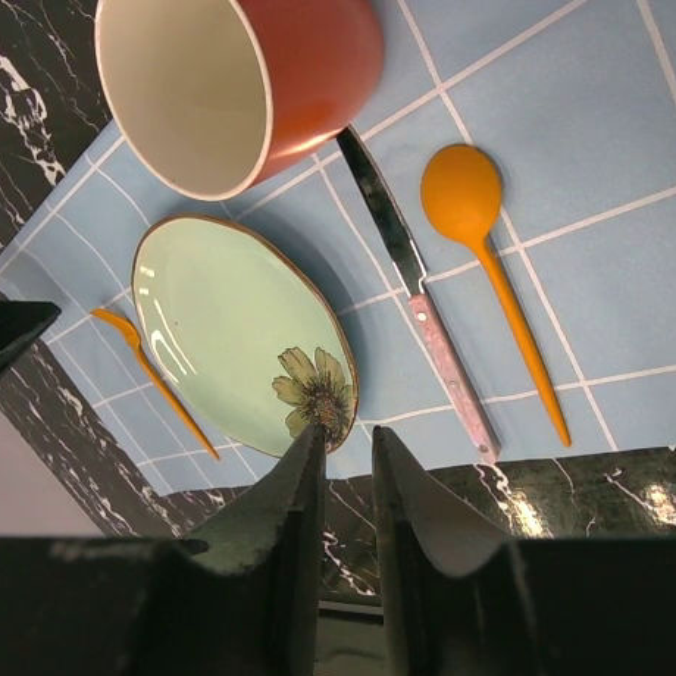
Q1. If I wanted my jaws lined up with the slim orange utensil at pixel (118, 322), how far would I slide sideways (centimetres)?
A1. Left by 20.6 centimetres

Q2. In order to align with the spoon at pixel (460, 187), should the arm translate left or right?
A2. Right

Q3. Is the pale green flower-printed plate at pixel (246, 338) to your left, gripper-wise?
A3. Yes

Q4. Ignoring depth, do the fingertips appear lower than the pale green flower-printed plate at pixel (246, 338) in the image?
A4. Yes

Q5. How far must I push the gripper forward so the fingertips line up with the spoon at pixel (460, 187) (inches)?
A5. About 5.9 inches

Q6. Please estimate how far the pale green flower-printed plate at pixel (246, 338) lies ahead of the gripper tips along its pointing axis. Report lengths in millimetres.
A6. About 201 millimetres

